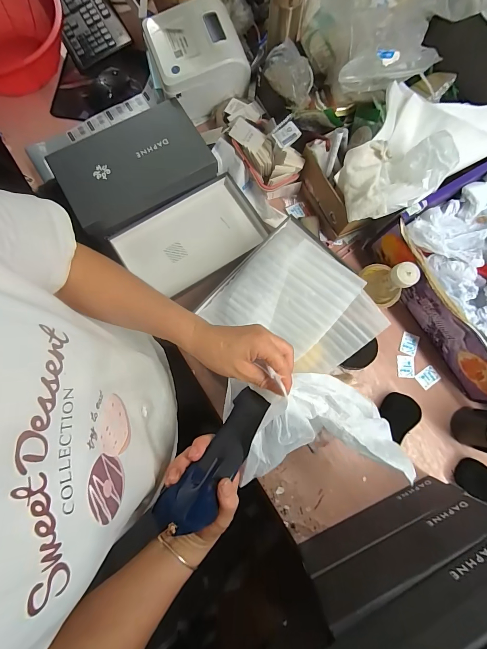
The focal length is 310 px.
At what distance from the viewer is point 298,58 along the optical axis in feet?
1.911

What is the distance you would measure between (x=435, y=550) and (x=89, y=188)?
83.1cm

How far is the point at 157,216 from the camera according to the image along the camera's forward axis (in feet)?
2.201

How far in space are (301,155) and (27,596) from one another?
0.713m

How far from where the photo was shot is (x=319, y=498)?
24.44 inches

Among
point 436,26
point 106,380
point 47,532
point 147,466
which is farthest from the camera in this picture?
point 436,26

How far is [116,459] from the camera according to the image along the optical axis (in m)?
0.302

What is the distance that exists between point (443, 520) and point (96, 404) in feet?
1.804

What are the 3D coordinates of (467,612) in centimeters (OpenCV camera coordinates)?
(25.2, 32.2, 37.6)

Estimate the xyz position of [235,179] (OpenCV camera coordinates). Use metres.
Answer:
(-0.018, -0.327, 0.669)

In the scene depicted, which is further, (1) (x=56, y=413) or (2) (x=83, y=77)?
(2) (x=83, y=77)

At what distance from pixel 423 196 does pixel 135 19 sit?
0.810 metres

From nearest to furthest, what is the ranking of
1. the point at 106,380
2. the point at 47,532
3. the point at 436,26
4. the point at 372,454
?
the point at 47,532, the point at 106,380, the point at 372,454, the point at 436,26

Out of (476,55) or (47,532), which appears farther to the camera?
(476,55)

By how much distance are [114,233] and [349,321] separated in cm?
49.9

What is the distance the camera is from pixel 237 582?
44.55 inches

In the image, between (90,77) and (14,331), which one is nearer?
(14,331)

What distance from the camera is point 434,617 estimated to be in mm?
388

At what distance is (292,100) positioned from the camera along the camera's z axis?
0.593 m

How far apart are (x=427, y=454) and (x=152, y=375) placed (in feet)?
1.863

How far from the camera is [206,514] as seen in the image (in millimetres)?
344

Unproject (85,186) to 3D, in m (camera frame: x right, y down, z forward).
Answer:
(-0.311, -0.274, 0.578)

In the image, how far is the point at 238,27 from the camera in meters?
0.694
